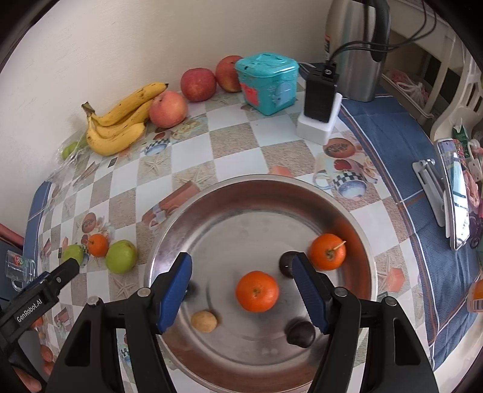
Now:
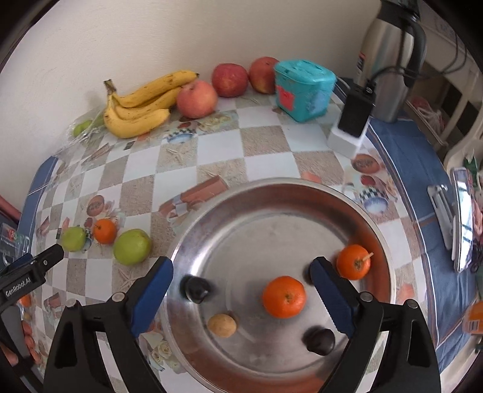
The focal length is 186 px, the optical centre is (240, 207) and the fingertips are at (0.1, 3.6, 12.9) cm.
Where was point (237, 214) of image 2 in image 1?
[209, 215]
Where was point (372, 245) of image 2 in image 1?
[347, 232]
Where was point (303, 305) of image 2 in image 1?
[275, 299]
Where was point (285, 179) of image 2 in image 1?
[250, 176]
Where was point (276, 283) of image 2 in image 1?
[245, 278]
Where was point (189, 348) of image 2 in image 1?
[176, 345]
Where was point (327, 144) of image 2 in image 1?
[297, 133]
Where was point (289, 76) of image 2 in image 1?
[248, 72]
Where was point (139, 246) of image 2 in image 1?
[126, 255]
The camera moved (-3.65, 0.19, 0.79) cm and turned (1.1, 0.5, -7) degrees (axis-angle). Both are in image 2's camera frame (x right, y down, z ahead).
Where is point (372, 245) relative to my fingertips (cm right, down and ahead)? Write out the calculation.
In image 1: (347, 232)
Lens distortion: too large to triangulate
Depth by eye ~ 15.4 cm
Right of the camera ~ 13.7 cm
Down from the camera ~ 3.9 cm
From the fingertips = (right, down, depth) - fingertips = (13.7, 3.9, 15.4) - (0.1, 3.6, 12.9) = (13.6, 0.3, 2.5) cm
Between the fingers? no
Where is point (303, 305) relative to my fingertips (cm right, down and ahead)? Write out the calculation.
In image 1: (275, 299)
Lens distortion: too large to triangulate
Depth by eye ~ 14.2 cm
Right of the camera ~ 5.6 cm
Down from the camera ~ 8.7 cm
From the fingertips = (right, down, depth) - fingertips = (5.6, 8.7, 14.2) - (0.1, 3.6, 12.9) = (5.5, 5.1, 1.3) cm
Between the fingers? no
